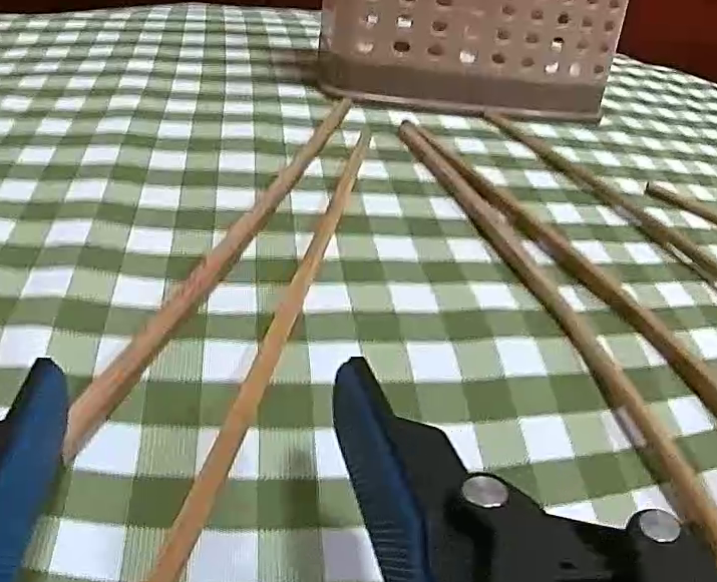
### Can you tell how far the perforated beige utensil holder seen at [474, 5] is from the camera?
Roughly 29.8 centimeters.

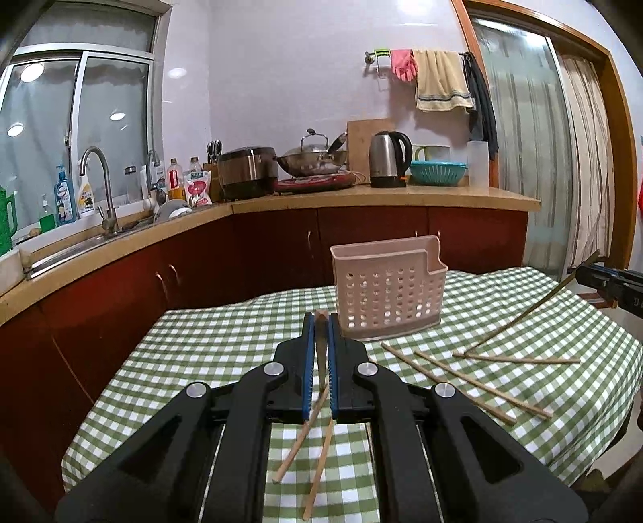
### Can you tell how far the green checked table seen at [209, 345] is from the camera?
Roughly 39.3 centimeters.

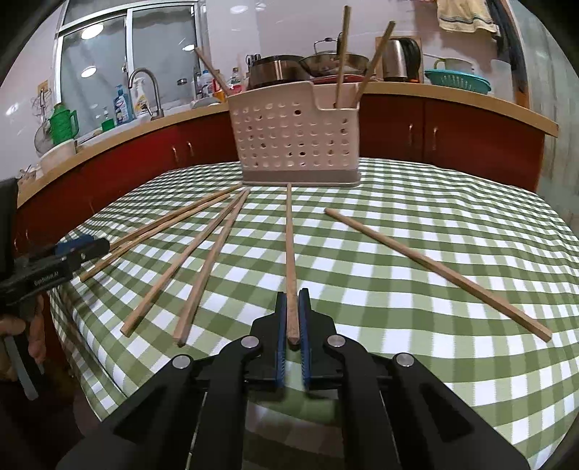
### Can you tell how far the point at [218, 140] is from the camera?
Roughly 80.7 centimeters.

